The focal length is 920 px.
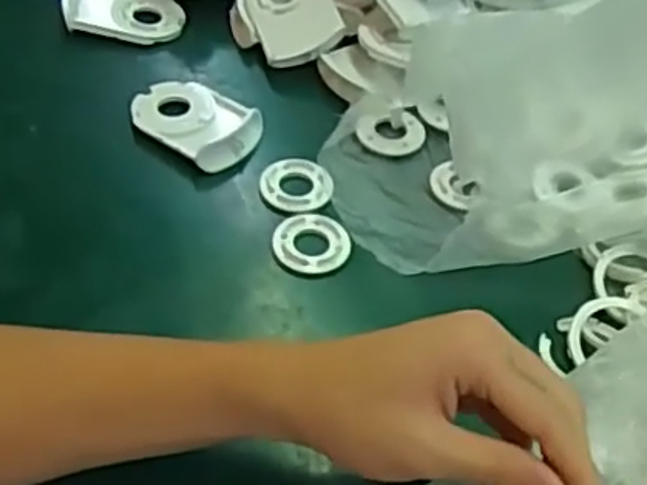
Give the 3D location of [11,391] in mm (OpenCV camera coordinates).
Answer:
(-132, 63, 386)

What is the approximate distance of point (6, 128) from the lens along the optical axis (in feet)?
1.875

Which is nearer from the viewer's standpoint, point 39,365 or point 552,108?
point 39,365

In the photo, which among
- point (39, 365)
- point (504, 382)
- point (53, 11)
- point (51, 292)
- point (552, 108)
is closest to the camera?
point (504, 382)

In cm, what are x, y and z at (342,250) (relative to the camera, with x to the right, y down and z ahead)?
(1.1, 0.5, 53.2)

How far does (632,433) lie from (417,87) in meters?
0.230

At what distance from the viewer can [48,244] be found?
52.4 cm

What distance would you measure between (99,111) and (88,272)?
0.427 feet

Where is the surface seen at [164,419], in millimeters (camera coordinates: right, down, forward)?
(-66, 73, 378)

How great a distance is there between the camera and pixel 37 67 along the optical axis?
61.8 cm

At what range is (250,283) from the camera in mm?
514

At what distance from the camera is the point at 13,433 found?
0.378 meters

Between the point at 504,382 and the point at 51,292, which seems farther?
the point at 51,292

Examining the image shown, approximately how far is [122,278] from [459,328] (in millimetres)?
228

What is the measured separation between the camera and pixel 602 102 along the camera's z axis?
0.590 meters

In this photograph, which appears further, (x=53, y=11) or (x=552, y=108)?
(x=53, y=11)

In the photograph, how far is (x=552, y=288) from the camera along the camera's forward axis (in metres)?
0.533

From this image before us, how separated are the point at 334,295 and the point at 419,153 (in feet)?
0.430

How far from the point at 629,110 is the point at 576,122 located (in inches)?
1.37

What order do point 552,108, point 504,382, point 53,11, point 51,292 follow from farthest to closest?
1. point 53,11
2. point 552,108
3. point 51,292
4. point 504,382

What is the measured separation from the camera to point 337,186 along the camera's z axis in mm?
568

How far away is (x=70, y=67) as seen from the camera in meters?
0.626

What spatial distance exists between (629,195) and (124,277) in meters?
0.299
